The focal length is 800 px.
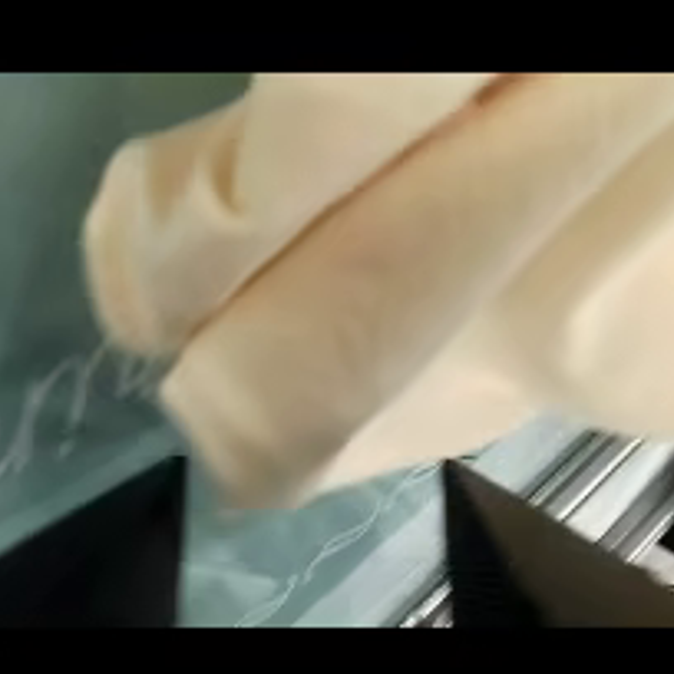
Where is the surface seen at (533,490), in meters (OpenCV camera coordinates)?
(0.087, 0.068, 0.351)

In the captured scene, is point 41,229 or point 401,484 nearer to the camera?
point 41,229

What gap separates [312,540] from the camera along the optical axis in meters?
0.240

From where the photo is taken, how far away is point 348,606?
27.3 cm

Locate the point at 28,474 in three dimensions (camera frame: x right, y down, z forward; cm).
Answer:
(-6.2, 2.7, 15.6)

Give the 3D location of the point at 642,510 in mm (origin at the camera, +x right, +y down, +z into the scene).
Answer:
(193, 110, 501)

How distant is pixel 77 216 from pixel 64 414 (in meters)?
0.041

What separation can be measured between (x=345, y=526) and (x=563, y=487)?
16.6cm

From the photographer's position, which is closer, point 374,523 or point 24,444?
point 24,444

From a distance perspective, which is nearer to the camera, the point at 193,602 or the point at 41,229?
the point at 41,229

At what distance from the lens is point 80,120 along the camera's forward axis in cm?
13.4

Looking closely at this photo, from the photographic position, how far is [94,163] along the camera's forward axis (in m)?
0.139

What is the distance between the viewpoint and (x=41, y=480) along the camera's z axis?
0.159m

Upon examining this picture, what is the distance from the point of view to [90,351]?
0.155 m

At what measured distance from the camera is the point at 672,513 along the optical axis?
0.556 metres

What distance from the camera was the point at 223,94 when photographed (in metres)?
0.151

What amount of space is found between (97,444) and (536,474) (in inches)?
9.09

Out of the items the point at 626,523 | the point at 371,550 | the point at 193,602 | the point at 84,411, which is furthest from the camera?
the point at 626,523

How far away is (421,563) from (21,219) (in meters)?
0.215

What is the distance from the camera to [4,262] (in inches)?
5.32

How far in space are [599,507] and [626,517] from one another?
0.192 feet

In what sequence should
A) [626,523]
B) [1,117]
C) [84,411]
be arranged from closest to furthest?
[1,117]
[84,411]
[626,523]
